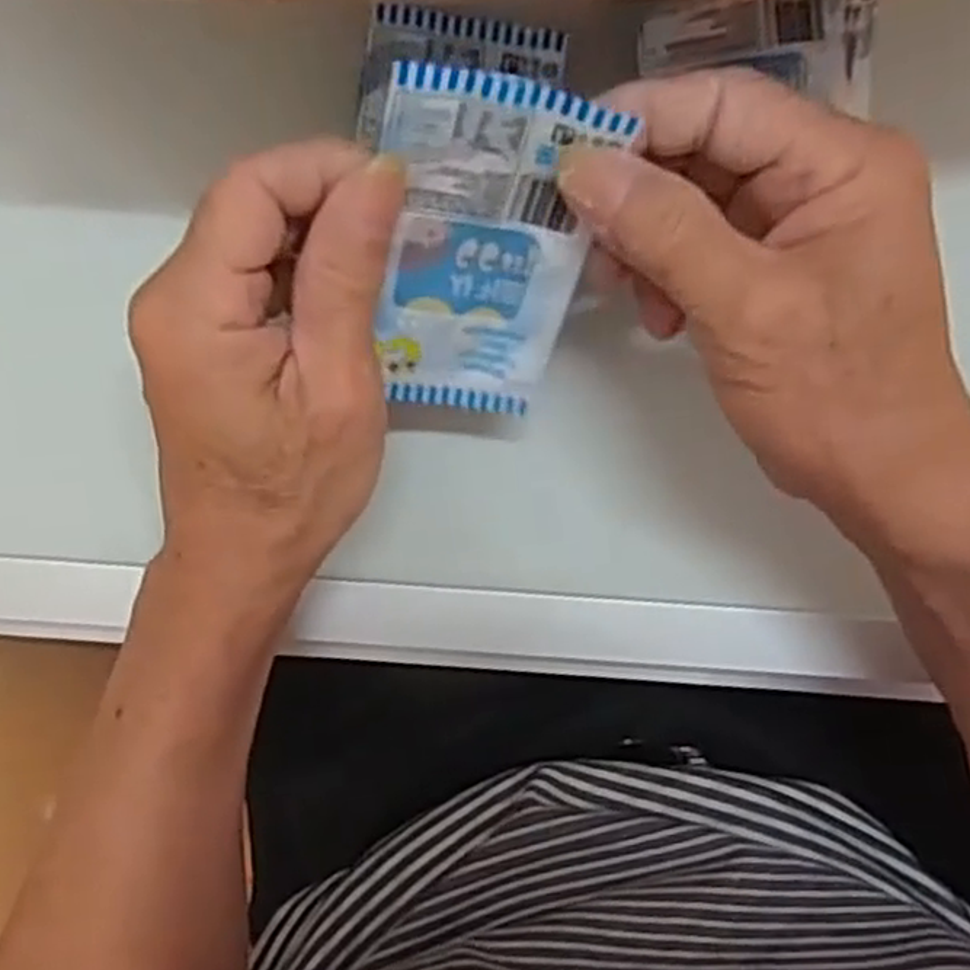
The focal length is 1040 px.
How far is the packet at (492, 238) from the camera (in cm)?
29.7
